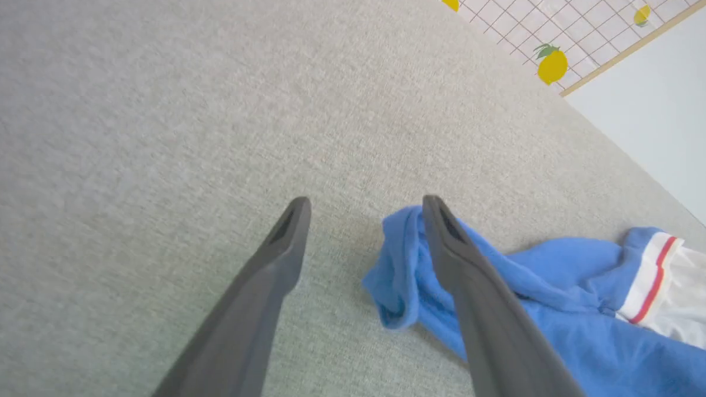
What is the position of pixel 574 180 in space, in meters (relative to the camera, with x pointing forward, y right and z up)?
(0.276, 0.221, 0.018)

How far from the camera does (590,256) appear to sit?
21.8 centimetres

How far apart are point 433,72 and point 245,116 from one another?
0.17 metres

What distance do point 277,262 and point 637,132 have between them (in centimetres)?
140.7

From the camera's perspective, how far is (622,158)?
36.6 centimetres

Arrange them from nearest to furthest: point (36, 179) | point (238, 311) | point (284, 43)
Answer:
point (238, 311) → point (36, 179) → point (284, 43)

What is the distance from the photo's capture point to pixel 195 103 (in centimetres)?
15.0

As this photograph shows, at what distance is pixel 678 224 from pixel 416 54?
0.45 metres

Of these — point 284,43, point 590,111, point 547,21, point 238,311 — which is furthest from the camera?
point 590,111

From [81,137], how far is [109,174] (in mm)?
22

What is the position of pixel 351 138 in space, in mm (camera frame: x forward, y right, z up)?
(182, -1, 39)

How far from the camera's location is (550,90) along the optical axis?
345 mm

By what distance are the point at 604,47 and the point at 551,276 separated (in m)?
0.81

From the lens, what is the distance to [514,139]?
257 millimetres

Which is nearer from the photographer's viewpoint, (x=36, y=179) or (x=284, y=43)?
(x=36, y=179)

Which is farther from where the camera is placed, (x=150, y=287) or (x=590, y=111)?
(x=590, y=111)

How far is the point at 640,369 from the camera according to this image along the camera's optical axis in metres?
0.18

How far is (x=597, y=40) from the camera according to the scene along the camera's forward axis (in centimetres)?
66.4

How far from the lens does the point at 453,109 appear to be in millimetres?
233

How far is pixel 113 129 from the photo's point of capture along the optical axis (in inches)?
5.19

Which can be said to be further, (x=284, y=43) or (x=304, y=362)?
(x=284, y=43)

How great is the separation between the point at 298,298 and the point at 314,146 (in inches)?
3.32

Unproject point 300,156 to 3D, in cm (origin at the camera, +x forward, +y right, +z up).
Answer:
(16.4, -3.0, 2.5)
